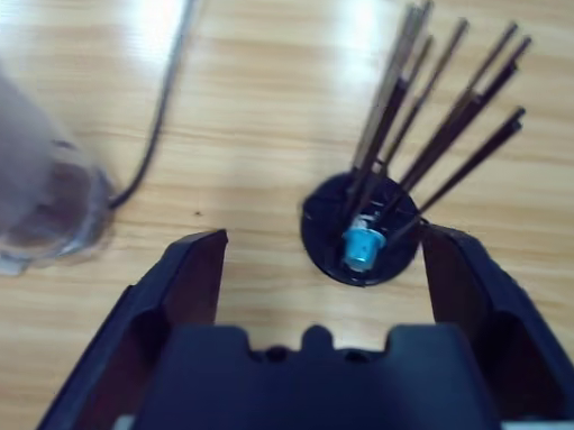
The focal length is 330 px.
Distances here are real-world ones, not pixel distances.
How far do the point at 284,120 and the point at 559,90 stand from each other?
0.310m

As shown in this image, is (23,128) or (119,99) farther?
(119,99)

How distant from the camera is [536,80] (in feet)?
1.191

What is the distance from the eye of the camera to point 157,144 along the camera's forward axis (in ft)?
1.101

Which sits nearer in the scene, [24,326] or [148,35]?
[24,326]

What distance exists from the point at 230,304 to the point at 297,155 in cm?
15.4

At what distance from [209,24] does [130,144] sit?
0.159m

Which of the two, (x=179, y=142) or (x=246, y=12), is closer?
(x=179, y=142)

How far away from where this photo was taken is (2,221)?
0.205 meters

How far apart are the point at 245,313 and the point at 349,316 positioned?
90mm

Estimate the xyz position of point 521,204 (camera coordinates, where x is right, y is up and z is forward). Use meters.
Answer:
(0.232, 0.011, 0.314)

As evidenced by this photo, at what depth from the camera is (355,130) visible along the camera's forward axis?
0.341 metres

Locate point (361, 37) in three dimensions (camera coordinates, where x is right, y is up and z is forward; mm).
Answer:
(82, 194, 380)

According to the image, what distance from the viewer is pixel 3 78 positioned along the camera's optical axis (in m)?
0.190

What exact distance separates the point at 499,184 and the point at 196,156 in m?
0.298

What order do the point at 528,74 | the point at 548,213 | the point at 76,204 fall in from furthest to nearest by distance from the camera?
the point at 528,74, the point at 548,213, the point at 76,204

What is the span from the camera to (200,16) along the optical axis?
1.274ft

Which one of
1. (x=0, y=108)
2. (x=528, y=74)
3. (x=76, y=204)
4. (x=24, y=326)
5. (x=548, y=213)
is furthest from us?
(x=528, y=74)

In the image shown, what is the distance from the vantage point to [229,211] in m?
0.312

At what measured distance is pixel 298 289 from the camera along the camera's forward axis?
287 mm

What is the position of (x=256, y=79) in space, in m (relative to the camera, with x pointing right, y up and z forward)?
(-0.030, 0.138, 0.361)

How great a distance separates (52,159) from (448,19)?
1.370 ft

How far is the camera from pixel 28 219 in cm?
21.9
